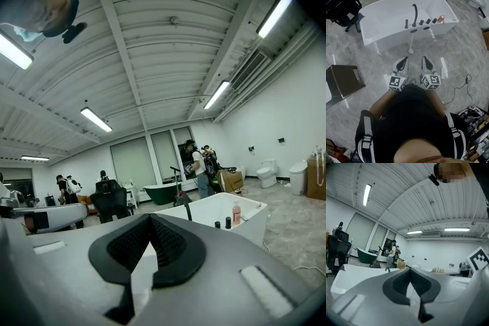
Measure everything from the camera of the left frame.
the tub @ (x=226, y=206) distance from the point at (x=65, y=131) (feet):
12.9
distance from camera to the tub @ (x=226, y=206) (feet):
3.5
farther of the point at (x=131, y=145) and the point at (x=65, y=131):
point at (x=131, y=145)
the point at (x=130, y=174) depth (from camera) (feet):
11.4
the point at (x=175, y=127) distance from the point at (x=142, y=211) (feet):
10.5
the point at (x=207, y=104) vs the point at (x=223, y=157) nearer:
point at (x=207, y=104)
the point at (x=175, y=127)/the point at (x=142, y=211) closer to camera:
point at (x=142, y=211)
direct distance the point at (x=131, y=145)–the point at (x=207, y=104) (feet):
9.5
